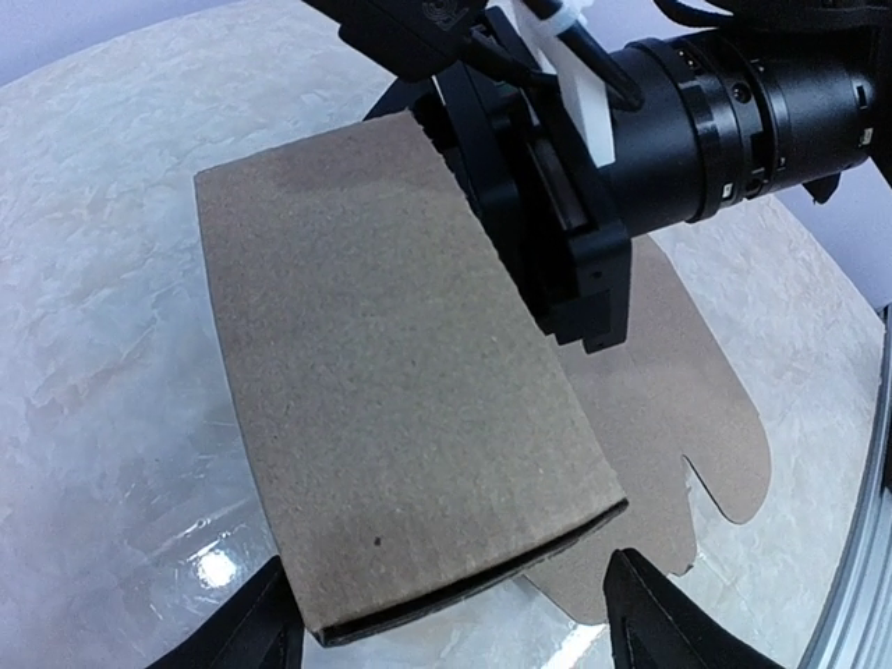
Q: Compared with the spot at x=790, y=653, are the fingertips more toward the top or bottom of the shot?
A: top
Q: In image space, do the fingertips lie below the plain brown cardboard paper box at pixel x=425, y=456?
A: yes
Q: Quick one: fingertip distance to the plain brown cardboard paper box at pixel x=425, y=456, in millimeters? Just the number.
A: 34
